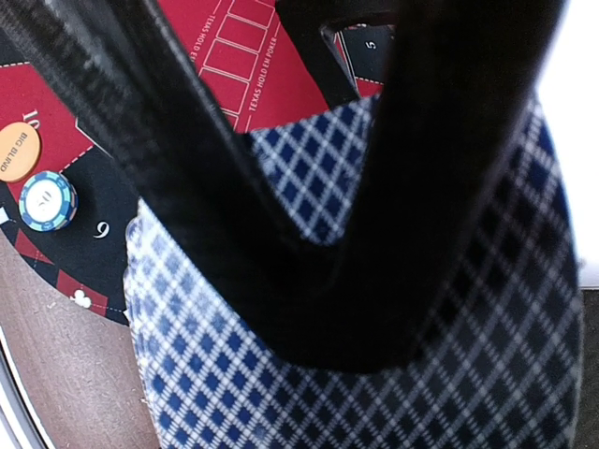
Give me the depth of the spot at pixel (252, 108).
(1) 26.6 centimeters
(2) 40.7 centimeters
1
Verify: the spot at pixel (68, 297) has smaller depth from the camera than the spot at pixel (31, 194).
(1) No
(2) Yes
1
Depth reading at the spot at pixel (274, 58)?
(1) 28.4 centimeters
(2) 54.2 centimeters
1
